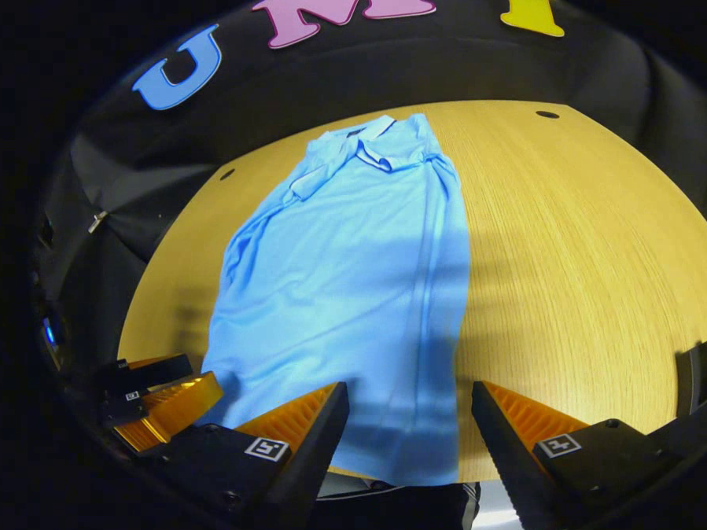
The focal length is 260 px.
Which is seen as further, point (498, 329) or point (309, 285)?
point (309, 285)

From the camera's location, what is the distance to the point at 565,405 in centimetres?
9.5

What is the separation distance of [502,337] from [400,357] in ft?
0.243

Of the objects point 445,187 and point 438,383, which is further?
point 445,187

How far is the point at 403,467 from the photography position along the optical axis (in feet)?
0.367

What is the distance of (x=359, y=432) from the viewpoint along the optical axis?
138 millimetres

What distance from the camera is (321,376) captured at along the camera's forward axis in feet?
0.577

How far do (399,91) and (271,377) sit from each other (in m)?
0.693

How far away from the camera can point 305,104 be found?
1.778 feet

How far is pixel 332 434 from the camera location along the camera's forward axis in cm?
10.0

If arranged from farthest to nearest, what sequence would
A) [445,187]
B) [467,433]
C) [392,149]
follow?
[392,149] > [445,187] > [467,433]

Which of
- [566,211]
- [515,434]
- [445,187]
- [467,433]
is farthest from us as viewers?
[445,187]

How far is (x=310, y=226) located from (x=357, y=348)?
0.580 feet

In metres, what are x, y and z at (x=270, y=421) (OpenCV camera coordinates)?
(-0.044, 0.081, 0.094)

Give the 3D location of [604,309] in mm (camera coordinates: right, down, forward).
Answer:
(188, 37, 118)

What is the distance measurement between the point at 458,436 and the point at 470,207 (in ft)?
0.764

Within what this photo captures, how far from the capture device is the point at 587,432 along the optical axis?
40mm

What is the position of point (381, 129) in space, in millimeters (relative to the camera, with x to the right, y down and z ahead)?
(40, -312, 442)

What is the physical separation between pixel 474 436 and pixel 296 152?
62.7 centimetres

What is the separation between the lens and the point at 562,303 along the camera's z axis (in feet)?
0.455

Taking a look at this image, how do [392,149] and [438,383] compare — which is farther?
[392,149]

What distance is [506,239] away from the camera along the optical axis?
0.633 feet

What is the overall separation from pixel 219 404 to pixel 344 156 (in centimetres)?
40.3
